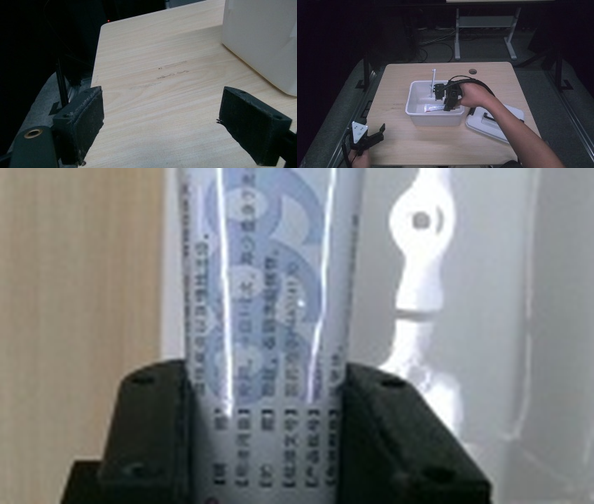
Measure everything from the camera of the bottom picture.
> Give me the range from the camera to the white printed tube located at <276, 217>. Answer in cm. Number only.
8.8
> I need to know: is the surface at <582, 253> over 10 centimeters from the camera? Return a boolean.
True
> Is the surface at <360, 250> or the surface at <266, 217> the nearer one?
surface at <266, 217>
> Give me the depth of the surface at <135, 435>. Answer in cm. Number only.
8.1
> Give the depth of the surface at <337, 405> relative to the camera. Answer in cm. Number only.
9.5
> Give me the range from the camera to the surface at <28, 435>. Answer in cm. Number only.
25.4
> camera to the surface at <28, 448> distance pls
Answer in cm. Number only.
25.5
